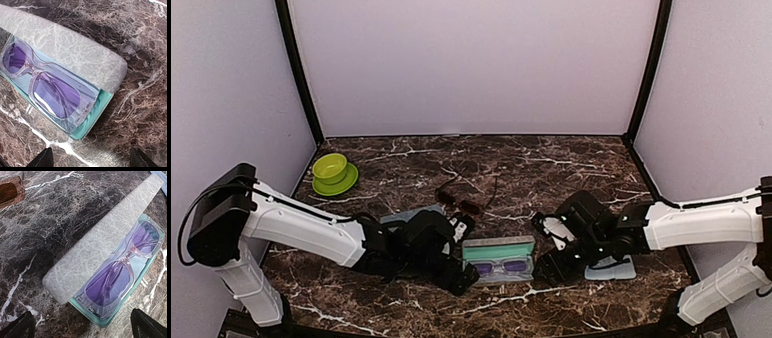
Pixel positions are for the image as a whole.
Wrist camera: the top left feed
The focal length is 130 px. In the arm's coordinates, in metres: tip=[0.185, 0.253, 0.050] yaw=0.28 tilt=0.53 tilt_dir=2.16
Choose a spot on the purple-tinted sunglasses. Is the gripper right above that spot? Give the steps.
Purple-tinted sunglasses: at (45, 83)
Going straight down, the gripper lands at: (98, 139)
Error right in the picture ≈ -0.043 m
Error up in the picture ≈ 0.059 m
Picture right, in the arm's axes = (cos(yaw), sin(yaw)) = (cos(0.28), sin(0.28)) = (0.961, 0.276)
Picture up, in the arm's axes = (-sin(yaw), cos(yaw)) = (-0.276, 0.961)
Move = error right × picture right + error up × picture up = -0.043 × (0.961, 0.276) + 0.059 × (-0.276, 0.961) = (-0.058, 0.045) m
New position = tip + move = (0.185, 0.253) + (-0.058, 0.045) = (0.127, 0.298) m
Distance to move = √((-0.058)² + 0.045²) = 0.073 m
Lined up (within 0.02 m)? 0.073 ≥ 0.02, so no
